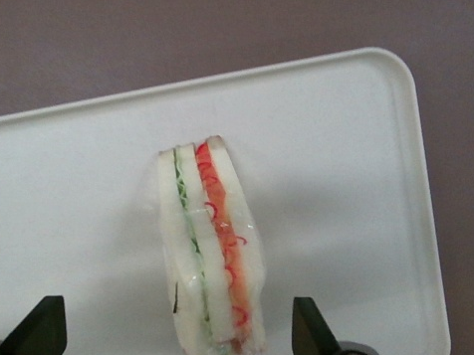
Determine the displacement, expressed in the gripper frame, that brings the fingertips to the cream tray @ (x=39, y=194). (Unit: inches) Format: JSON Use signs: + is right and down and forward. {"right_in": -4.2, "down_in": -0.9, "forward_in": 4.4}
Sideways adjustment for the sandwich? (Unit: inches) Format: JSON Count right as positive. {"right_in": 0.5}
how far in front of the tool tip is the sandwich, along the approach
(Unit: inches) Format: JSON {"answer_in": 2.0}
